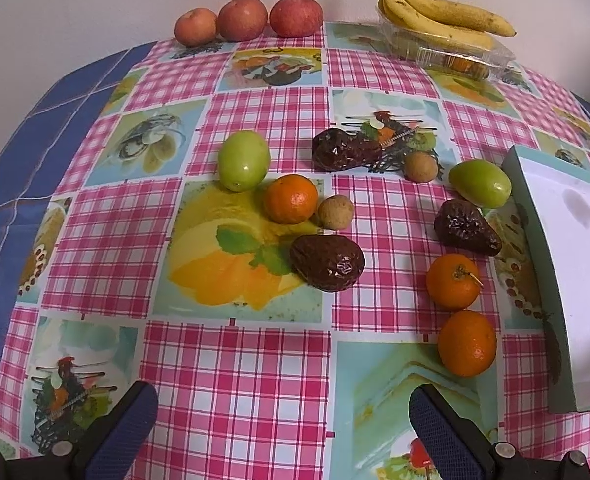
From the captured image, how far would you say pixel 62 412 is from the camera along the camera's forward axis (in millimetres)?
146

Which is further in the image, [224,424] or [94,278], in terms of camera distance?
[94,278]

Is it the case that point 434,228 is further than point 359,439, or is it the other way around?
point 434,228

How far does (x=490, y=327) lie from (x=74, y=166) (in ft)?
1.36

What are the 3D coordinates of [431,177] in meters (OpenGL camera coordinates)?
(0.108, 0.053, -0.222)

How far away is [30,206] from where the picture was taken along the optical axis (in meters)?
0.26

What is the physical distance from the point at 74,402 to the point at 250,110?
30.3cm

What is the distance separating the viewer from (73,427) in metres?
0.14

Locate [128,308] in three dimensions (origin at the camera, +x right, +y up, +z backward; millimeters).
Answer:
(-119, -45, -189)

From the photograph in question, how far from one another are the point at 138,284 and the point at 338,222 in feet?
0.49

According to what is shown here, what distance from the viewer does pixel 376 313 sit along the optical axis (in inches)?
7.16

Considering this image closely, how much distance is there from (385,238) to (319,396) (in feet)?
0.38

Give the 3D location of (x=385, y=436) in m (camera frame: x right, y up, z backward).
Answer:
(0.054, -0.109, -0.141)

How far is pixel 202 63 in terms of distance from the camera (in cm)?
35.3

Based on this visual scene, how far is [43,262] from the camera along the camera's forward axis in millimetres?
215

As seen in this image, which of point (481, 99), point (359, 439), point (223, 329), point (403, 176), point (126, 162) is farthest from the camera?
point (481, 99)

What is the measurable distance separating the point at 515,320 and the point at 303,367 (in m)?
0.16

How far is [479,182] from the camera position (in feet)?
0.66

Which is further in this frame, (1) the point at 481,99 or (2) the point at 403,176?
(1) the point at 481,99

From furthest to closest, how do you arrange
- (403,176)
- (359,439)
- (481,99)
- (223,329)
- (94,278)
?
(481,99)
(403,176)
(94,278)
(223,329)
(359,439)

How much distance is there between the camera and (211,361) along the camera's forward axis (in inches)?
6.68

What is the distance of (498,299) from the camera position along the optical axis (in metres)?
0.18

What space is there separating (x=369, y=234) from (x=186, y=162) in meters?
0.17
